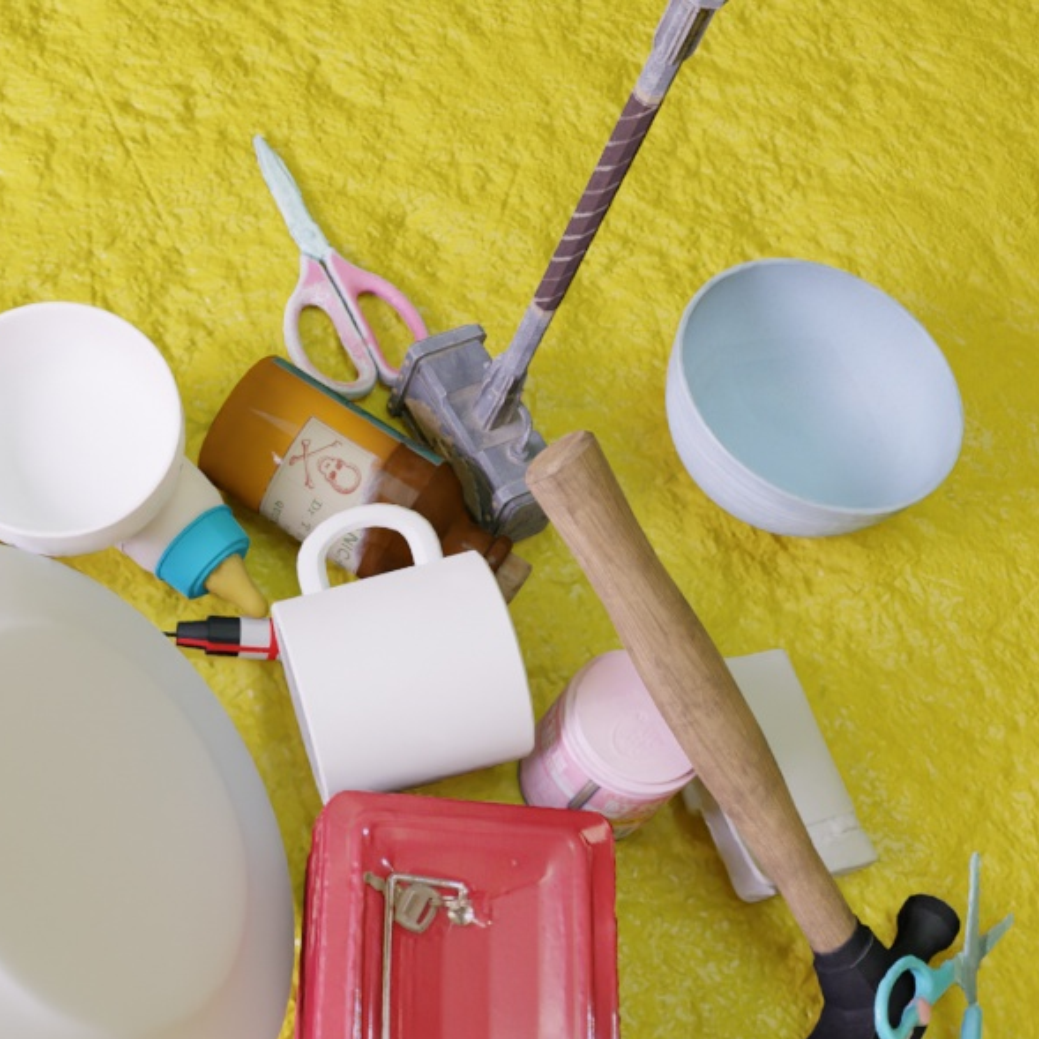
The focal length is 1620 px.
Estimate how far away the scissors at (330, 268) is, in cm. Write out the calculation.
Edge pixels: (253, 138), (428, 333)
True size parallel to the image plane ≈ 13.6 cm
Apparent size = √((428 − 253)² + (333 − 138)²) = 262 px
Depth = focal length × true size / apparent size = 1620 × 13.6 / 262 = 84.1 cm
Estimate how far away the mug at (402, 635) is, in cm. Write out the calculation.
Edge pixels: (358, 506), (430, 783)
True size parallel to the image plane ≈ 12.2 cm
Apparent size = √((430 − 358)² + (783 − 506)²) = 286 px
Depth = focal length × true size / apparent size = 1620 × 12.2 / 286 = 69.1 cm
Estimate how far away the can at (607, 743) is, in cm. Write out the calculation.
Edge pixels: (525, 801), (649, 693)
True size parallel to the image plane ≈ 7.3 cm
Apparent size = √((649 − 525)² + (801 − 693)²) = 164 px
Depth = focal length × true size / apparent size = 1620 × 7.3 / 164 = 72.1 cm
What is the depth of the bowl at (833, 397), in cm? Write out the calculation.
Edge pixels: (664, 396), (960, 396)
True size parallel to the image plane ≈ 15.0 cm
Apparent size = 960 − 664 = 296 px
Depth = focal length × true size / apparent size = 1620 × 15.0 / 296 = 82.1 cm
